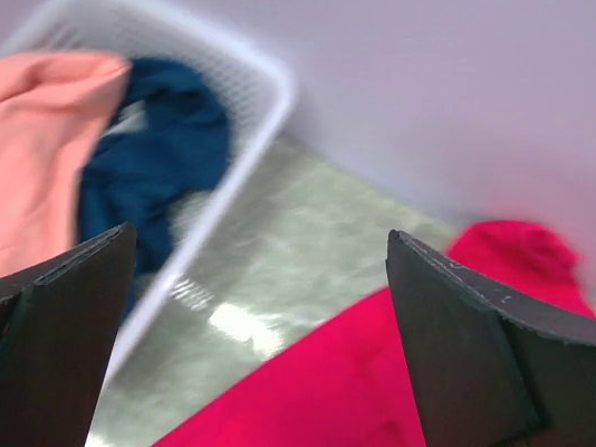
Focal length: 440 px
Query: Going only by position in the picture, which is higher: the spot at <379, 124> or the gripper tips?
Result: the spot at <379, 124>
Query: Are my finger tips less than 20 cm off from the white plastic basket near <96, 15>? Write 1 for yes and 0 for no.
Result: 0
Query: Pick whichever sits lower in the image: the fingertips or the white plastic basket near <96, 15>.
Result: the fingertips
